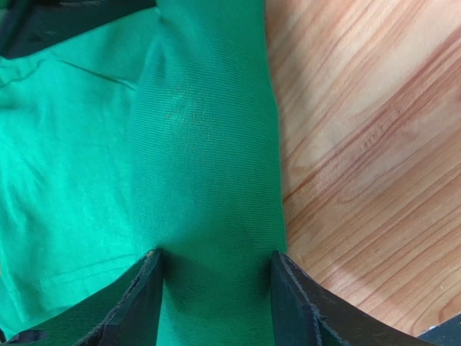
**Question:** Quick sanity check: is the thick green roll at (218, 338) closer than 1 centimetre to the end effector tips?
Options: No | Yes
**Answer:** No

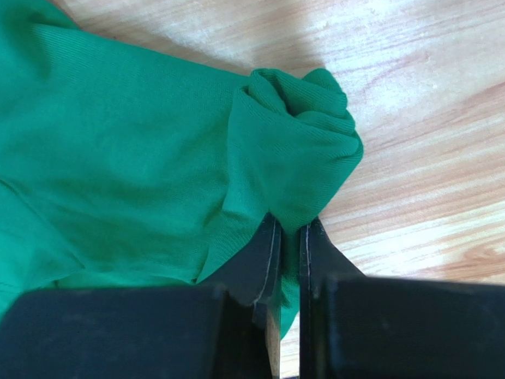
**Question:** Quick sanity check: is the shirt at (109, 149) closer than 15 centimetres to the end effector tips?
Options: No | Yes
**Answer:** Yes

